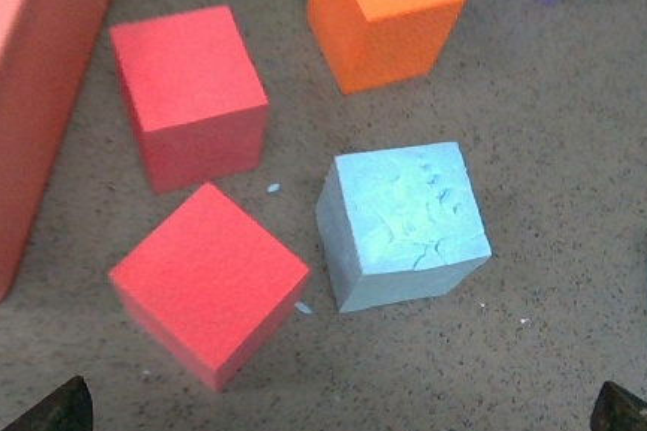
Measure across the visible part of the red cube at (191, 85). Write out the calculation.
Actual size ≈ 8.0 cm
Edge pixels: (173, 15), (216, 177)
Size in pixels = √((216 − 173)² + (177 − 15)²) = 168 px
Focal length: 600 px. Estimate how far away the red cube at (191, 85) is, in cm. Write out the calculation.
Depth = focal length × actual size / size in pixels = 600 × 8.0 / 168 = 28.6 cm
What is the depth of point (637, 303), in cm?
33.4
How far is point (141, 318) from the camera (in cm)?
26.7
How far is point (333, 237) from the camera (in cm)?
29.2
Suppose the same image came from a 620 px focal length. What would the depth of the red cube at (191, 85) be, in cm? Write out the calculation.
Depth = focal length × actual size / size in pixels = 620 × 8.0 / 168 = 29.5 cm
